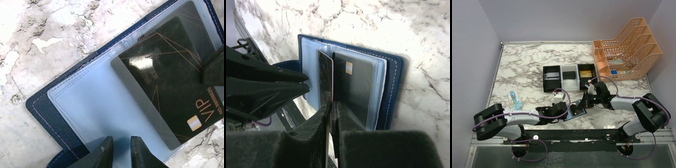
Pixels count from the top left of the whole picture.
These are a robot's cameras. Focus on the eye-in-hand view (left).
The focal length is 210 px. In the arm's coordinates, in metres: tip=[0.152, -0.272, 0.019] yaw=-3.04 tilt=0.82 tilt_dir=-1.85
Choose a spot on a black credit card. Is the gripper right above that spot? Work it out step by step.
Black credit card: pixel (171, 78)
Where the gripper would land: (119, 139)
Error right in the image ≈ 0.036 m
Error up in the image ≈ 0.045 m
Image right, in the arm's axes = (cos(yaw), sin(yaw)) = (cos(-3.04), sin(-3.04)) = (-0.995, -0.101)
Image up, in the arm's axes = (-sin(yaw), cos(yaw)) = (0.101, -0.995)
Move = error right × image right + error up × image up = 0.036 × (-0.995, -0.101) + 0.045 × (0.101, -0.995) = (-0.031, -0.048) m
Target = tip + move = (0.152, -0.272) + (-0.031, -0.048) = (0.121, -0.320) m
Distance to move = √((-0.031)² + (-0.048)²) = 0.057 m
Lined up (within 0.02 m)? 0.057 ≥ 0.02, so no
